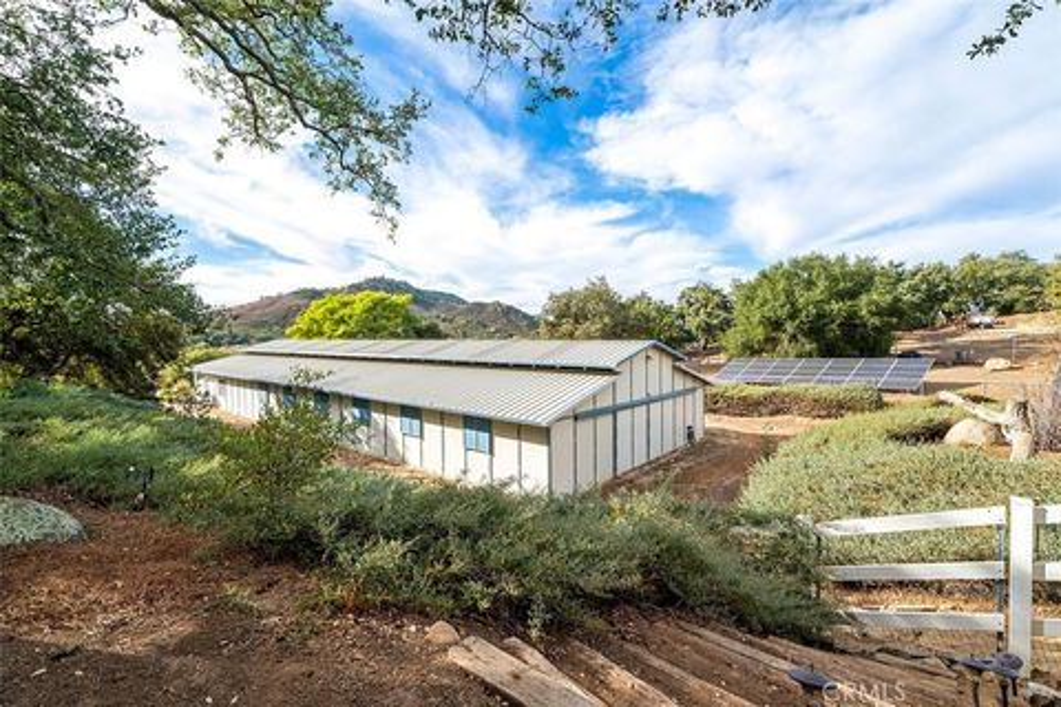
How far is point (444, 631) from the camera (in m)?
2.559
